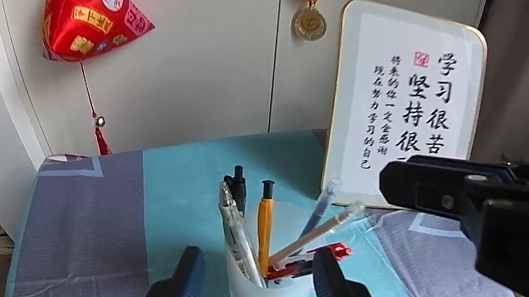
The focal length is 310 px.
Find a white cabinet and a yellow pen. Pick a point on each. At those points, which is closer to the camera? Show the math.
White cabinet: pixel (185, 38), depth ≈ 51.7 cm
Yellow pen: pixel (263, 231), depth ≈ 23.0 cm
Comparison: 23.0 < 51.7
Answer: yellow pen
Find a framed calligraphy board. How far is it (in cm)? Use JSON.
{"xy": [408, 104], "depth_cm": 32.5}
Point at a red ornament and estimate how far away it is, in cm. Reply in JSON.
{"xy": [90, 13], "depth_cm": 33.5}
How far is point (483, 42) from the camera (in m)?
0.29
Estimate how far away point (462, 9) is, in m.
0.57
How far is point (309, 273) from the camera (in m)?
0.20
